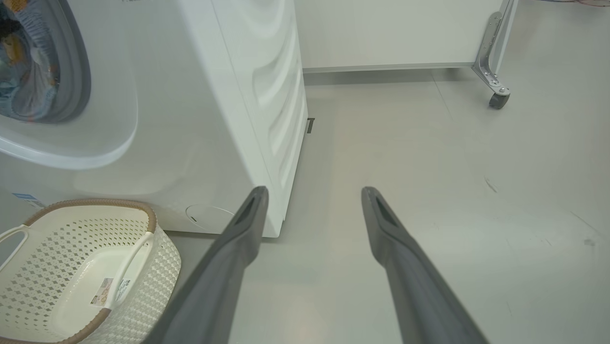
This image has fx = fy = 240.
(1) point (365, 85) or point (486, 147) nearer to camera
[1] point (486, 147)
[2] point (365, 85)
Solution: 1
(2) Which one's further back, point (230, 145) or point (72, 186)?
[1] point (230, 145)
[2] point (72, 186)
Solution: 2
(3) Estimate how far from the lens point (52, 217) is.
[1] 41.1 centimetres
[2] 12.8 centimetres
[3] 73.7 centimetres
[4] 22.9 centimetres
Solution: 1
(4) distance from camera to point (458, 265)?
[1] 72.2 centimetres
[2] 40.0 centimetres
Solution: 2
(5) In this picture, how far from the camera is point (448, 253)?
[1] 131.0 centimetres
[2] 73.8 centimetres
[3] 41.6 centimetres
[4] 232.7 centimetres
Solution: 3
(6) how far point (52, 217) from point (365, 85)
[1] 46.1 centimetres
[2] 24.2 centimetres
[3] 87.5 centimetres
[4] 12.7 centimetres
Solution: 3
